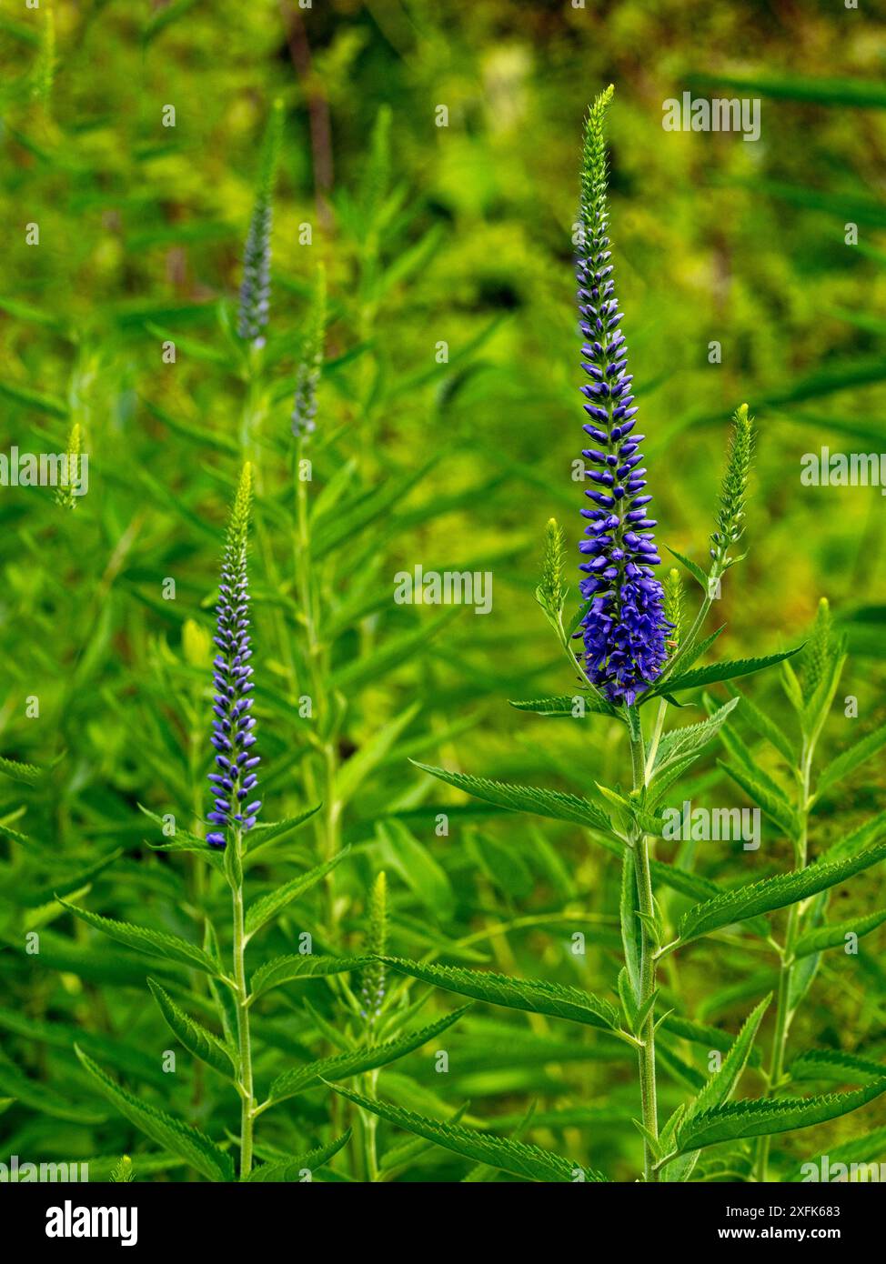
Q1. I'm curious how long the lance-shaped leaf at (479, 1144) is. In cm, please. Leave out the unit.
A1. 10.0

